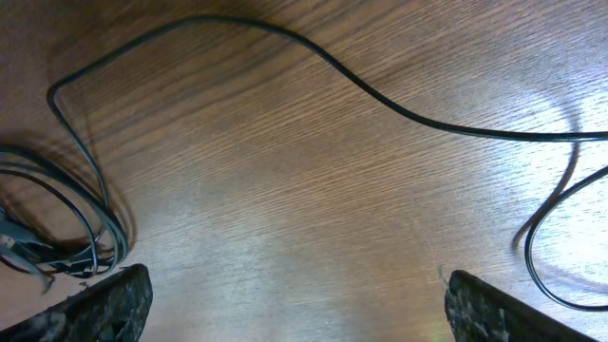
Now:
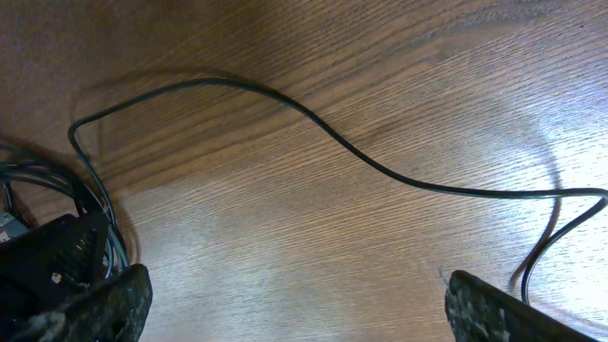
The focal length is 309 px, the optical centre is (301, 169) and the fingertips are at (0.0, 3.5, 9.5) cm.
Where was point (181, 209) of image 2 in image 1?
[163, 176]
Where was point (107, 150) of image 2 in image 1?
[81, 115]
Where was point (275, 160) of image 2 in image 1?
[258, 118]
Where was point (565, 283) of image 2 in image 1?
[559, 238]
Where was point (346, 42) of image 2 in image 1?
out of view
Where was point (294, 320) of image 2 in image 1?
[285, 287]
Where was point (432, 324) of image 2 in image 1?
[424, 285]
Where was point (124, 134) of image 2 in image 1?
[95, 97]
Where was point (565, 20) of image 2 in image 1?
out of view
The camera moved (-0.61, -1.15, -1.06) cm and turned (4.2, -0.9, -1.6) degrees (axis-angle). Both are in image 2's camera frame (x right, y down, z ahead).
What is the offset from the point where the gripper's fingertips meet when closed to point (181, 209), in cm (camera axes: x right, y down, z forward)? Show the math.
In image 1: (163, 176)
Lens distortion: small
Without the rotation = (163, 176) rotated by (-4.2, 0.9, 1.6) degrees = (168, 195)
Disparity in y = 195 - 209 = -14 px
Pixels from centre = 195 - 169 = 26 px
Depth = (focal length * move down - pixels from centre * move ahead) / disparity = (309 * (-1.15) - 26 * (-1.06)) / (-14) = (-355.35 - (-27.56)) / (-14) = -327.79 / (-14) = 23.4 cm
Right of the camera = (x - centre x) * depth / focal length = (181 - 301) * 23.4 / 309 = -9.1 cm
Down from the camera = (y - centre y) * depth / focal length = (209 - 169) * 23.4 / 309 = 3.0 cm
From the fingertips = (right, down, depth) - fingertips = (-9.1, 3.0, 23.4) - (0.0, 3.5, 9.5) = (-9.1, -0.5, 13.9) cm
Between the fingers? no
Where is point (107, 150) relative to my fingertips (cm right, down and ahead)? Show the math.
In image 1: (81, 115)
Lens distortion: small
Without the rotation = (81, 115) rotated by (-4.2, 0.9, 1.6) degrees = (92, 133)
Disparity in y = 133 - 150 = -17 px
Pixels from centre = 133 - 169 = -36 px
Depth = (focal length * move down - pixels from centre * move ahead) / disparity = (309 * (-1.15) - (-36) * (-1.06)) / (-17) = (-355.35 - 38.16) / (-17) = -393.51 / (-17) = 23.1 cm
Right of the camera = (x - centre x) * depth / focal length = (107 - 301) * 23.1 / 309 = -14.5 cm
Down from the camera = (y - centre y) * depth / focal length = (150 - 169) * 23.1 / 309 = -1.4 cm
From the fingertips = (right, down, depth) - fingertips = (-14.5, -1.4, 23.1) - (0.0, 3.5, 9.5) = (-14.5, -4.9, 13.6) cm
Between the fingers? no
